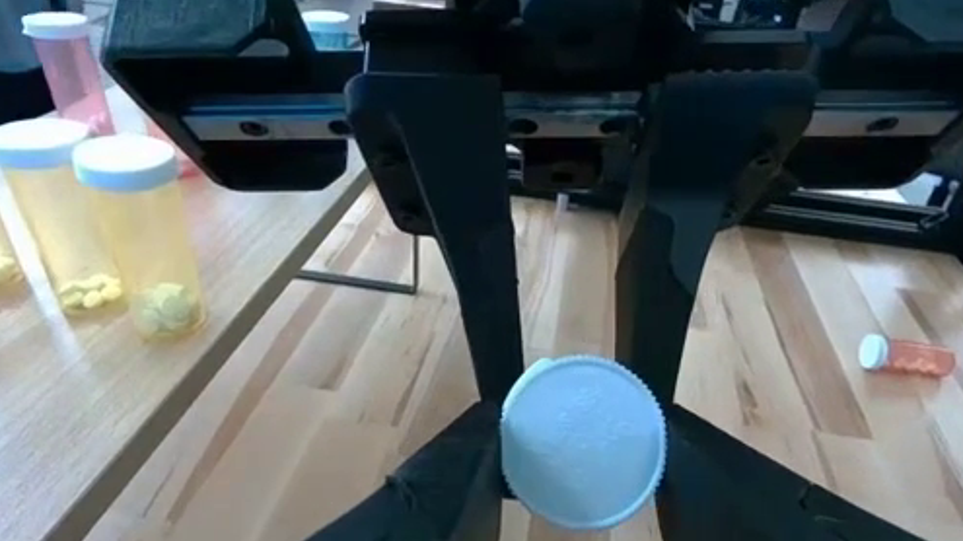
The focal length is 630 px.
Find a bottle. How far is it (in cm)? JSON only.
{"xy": [125, 164], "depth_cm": 18.0}
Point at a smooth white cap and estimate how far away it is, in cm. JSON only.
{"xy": [30, 143], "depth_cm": 18.6}
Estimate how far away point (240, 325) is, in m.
0.230
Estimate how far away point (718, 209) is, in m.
0.130
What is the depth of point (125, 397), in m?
0.189
